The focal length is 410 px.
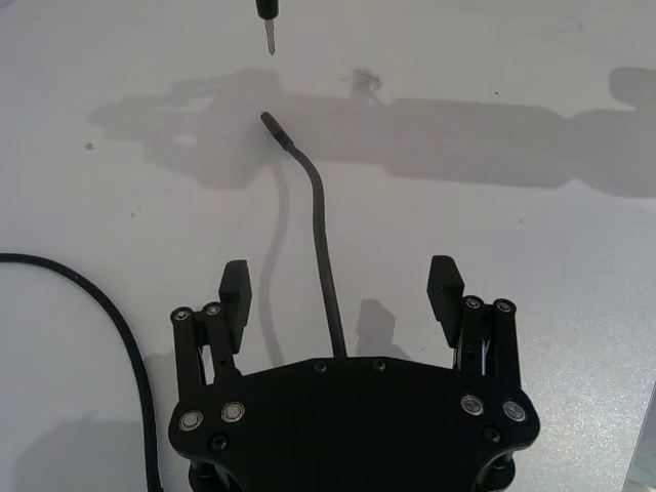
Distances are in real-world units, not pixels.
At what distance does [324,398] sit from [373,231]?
13.7cm

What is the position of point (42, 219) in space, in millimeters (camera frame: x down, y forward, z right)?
(-10, 209, -150)

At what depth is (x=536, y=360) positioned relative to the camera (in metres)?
0.196

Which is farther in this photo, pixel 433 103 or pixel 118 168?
pixel 433 103

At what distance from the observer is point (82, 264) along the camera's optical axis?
0.647 ft

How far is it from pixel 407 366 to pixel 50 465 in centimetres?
14.2

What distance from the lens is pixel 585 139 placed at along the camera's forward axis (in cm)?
29.5

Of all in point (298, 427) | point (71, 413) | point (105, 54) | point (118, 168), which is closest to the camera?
point (298, 427)

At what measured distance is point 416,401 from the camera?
10.1 centimetres

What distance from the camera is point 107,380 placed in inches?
6.67

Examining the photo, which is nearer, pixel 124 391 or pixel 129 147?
pixel 124 391

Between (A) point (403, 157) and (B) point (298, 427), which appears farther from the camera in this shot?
(A) point (403, 157)

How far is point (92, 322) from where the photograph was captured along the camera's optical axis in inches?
7.17

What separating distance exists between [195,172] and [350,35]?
0.626 feet

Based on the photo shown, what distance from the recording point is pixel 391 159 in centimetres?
26.1

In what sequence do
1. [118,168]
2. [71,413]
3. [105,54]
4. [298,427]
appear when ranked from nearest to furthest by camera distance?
[298,427] < [71,413] < [118,168] < [105,54]

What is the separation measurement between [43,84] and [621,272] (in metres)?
0.380

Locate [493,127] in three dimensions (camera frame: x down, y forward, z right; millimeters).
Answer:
(-81, 291, 119)

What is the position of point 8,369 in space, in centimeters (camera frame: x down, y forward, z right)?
(5.5, 16.8, -13.5)

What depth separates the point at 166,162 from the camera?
0.239m

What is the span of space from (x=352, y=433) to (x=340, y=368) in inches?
0.74

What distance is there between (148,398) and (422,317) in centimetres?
13.0

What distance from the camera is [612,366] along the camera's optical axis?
0.198 meters
